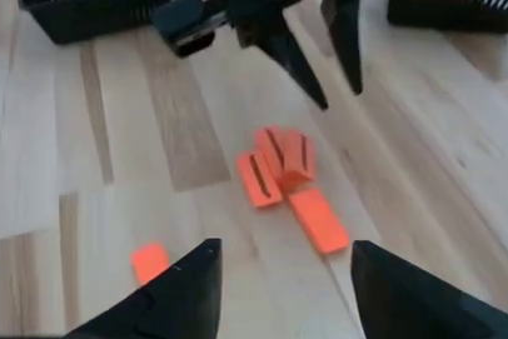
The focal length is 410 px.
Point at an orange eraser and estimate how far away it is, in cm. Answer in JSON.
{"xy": [325, 230], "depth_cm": 28.0}
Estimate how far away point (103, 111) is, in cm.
36.9
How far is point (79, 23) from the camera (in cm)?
41.5
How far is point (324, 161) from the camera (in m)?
0.330
